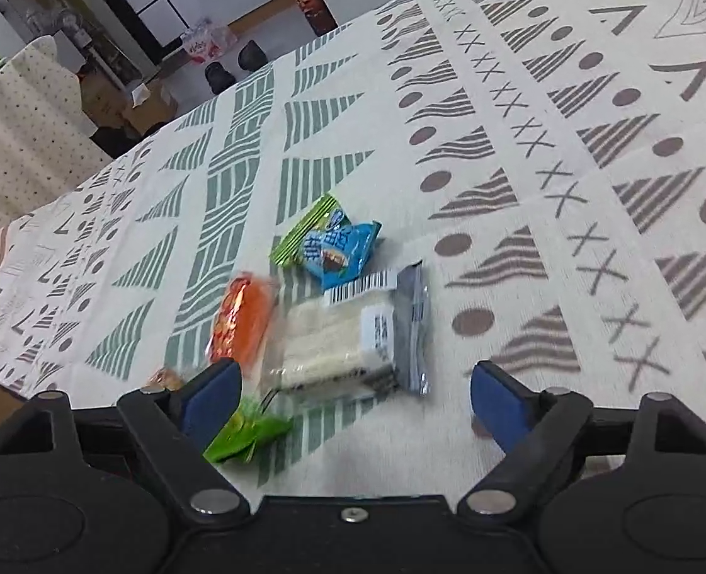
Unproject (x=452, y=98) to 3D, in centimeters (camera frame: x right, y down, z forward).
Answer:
(6.7, -12.6, 29.3)

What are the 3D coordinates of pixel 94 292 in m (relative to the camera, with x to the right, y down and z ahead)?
(-0.238, 0.009, 0.386)

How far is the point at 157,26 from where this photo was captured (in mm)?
2753

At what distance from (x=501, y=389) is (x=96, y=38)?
11.470ft

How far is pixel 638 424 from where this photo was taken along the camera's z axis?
0.074 metres

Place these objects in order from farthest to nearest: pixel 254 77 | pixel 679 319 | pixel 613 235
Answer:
1. pixel 254 77
2. pixel 613 235
3. pixel 679 319

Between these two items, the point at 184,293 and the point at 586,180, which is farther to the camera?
the point at 184,293

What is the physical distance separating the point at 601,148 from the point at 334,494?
0.676 ft

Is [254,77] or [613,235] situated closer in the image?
[613,235]

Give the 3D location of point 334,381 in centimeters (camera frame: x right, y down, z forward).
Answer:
(-0.7, 3.8, 18.8)

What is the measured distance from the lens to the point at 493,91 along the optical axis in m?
0.279

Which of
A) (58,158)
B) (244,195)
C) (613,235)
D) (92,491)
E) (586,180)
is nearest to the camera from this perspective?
(92,491)

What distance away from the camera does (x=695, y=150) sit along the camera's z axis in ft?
0.575

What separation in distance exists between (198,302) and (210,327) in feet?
0.097

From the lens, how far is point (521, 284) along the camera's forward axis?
0.636ft

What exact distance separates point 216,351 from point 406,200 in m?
0.131

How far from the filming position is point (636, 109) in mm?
207

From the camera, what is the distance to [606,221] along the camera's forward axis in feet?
0.614

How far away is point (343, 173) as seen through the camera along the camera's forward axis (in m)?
0.302

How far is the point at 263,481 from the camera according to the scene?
7.57 inches

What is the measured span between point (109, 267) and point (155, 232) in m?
0.061

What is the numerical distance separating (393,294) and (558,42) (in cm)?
22.4

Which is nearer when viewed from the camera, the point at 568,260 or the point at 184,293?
the point at 568,260
